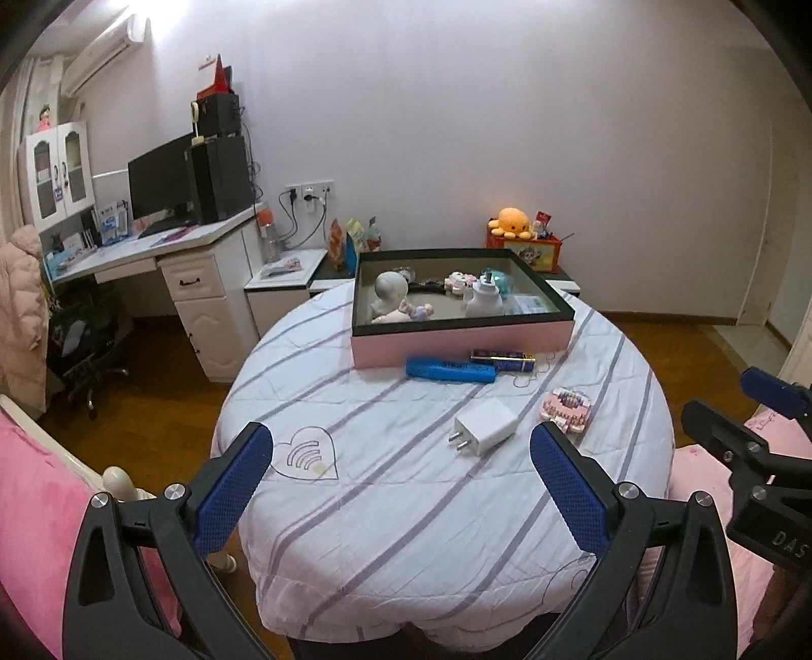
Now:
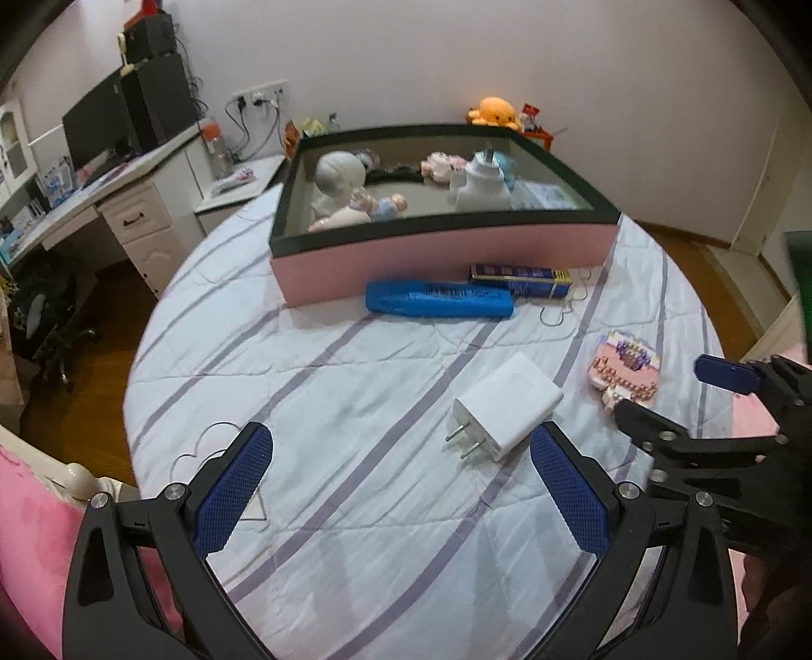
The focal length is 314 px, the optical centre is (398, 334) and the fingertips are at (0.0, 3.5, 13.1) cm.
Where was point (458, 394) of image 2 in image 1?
[458, 420]
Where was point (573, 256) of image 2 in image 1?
[541, 344]
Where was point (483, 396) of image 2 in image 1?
[471, 417]
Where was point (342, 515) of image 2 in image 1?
[386, 476]
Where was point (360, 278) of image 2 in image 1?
[403, 355]
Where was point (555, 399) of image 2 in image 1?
[513, 421]
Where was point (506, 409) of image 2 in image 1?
[483, 424]
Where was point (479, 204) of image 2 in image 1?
[481, 311]
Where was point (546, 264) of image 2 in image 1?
[520, 349]
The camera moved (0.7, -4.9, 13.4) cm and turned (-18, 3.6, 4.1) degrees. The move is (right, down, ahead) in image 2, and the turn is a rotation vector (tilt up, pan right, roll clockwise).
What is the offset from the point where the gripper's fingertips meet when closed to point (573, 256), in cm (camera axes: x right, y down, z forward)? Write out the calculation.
In image 1: (541, 344)
Lens distortion: too large to triangulate
Depth ≈ 22.7 cm
Right of the camera ≈ 14.6 cm
Down from the camera ≈ -6.5 cm
From the fingertips = (right, down, depth) − fingertips = (14.6, -6.5, 22.7) − (0.0, 3.5, 13.1) = (14.6, -10.0, 9.6) cm
Is that point where the fingertips would close? no
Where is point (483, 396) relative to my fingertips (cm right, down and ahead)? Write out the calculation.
In image 1: (471, 417)
Lens distortion: small
With the camera's turn undone = (471, 417) rotated by (18, -3.6, -4.1) degrees = (451, 312)
Parallax in y = 312 − 396 = -84 px
Pixels from centre = 312 − 334 = -22 px
Depth = (focal length × move down − pixels from centre × move ahead) / parallax = (314 × (-4.9) − (-22) × 13.4) / (-84) = (-1538.6 − (-294.8)) / (-84) = -1243.8 / (-84) = 14.8 cm
Right of the camera ≈ 4.2 cm
Down from the camera ≈ 3.1 cm
From the fingertips = (right, down, depth) − fingertips = (4.2, 3.1, 14.8) − (0.0, 3.5, 13.1) = (4.2, -0.4, 1.7) cm
Is that point where the fingertips would close? no
